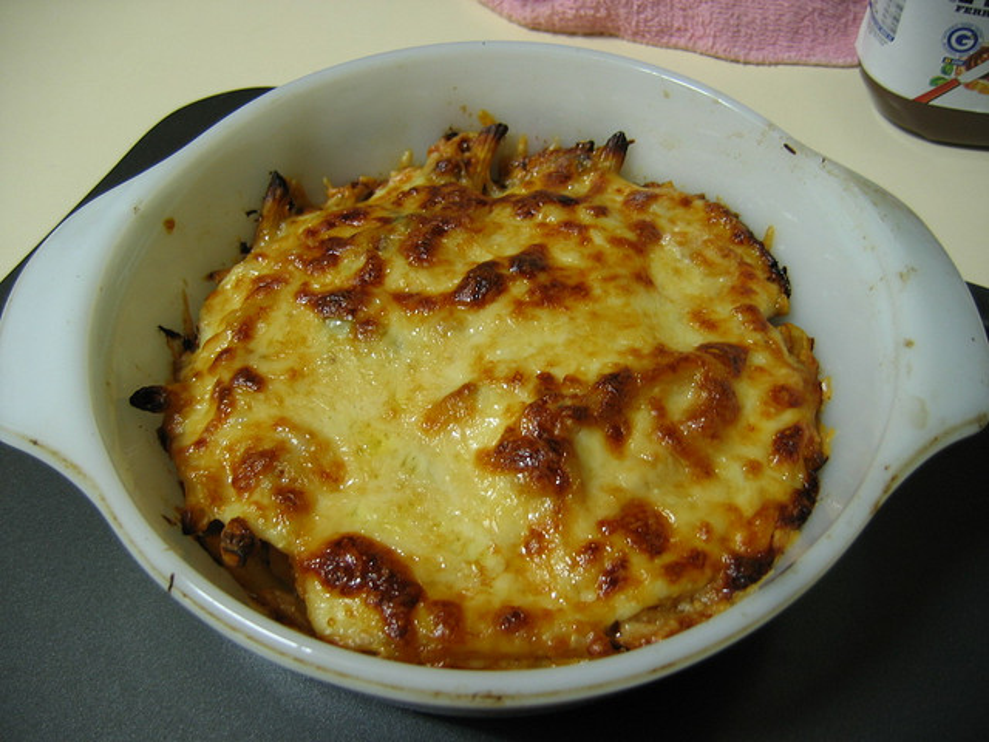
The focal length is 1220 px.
**Question:** Give me the depth of the crispy golden cheese. Roughly is fine.
**Answer:** 12 in

**Question:** Tell me the distance between the camera and point (255, 362). Roughly is fine.
**Answer:** 12 in

**Question:** Distance of point (646, 506) from the lens? Roughly is fine.
**Answer:** 11 in

**Question:** More than 6.3 in between the camera and point (578, 541)? Write 1 for yes and 0 for no.
**Answer:** 1

